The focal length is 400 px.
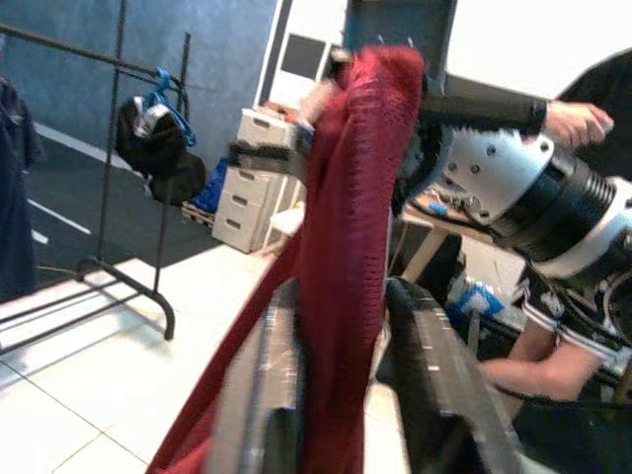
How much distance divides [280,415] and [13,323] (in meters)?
1.381

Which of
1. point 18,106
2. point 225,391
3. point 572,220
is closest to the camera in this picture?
point 225,391

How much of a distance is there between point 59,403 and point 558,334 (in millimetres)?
1247

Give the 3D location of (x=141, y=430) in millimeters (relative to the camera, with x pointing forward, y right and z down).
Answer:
(990, -445, 485)

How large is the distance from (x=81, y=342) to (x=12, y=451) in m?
0.305

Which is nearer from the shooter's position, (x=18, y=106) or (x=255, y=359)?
(x=255, y=359)

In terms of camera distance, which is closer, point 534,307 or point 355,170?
point 355,170

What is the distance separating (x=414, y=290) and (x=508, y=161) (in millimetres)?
178

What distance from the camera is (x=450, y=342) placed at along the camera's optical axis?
7.5 centimetres

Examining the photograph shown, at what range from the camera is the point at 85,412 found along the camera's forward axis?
3.234 ft

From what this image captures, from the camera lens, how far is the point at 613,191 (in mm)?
237

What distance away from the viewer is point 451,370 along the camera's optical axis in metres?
0.069

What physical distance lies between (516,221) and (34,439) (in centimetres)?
113.9

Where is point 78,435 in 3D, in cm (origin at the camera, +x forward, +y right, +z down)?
(94.5, -57.6, 47.7)

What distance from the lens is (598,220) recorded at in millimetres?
231

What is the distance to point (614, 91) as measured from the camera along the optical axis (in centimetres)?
92.8

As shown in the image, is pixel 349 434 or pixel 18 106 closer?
pixel 349 434

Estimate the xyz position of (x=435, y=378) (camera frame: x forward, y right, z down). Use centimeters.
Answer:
(6.8, 2.0, 2.4)

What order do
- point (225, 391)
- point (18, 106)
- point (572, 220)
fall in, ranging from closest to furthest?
point (225, 391) < point (572, 220) < point (18, 106)

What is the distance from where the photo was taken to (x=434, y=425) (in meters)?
0.065

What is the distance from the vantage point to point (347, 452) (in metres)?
0.085

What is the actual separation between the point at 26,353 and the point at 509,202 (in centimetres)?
126.4

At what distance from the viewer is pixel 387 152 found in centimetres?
8.5
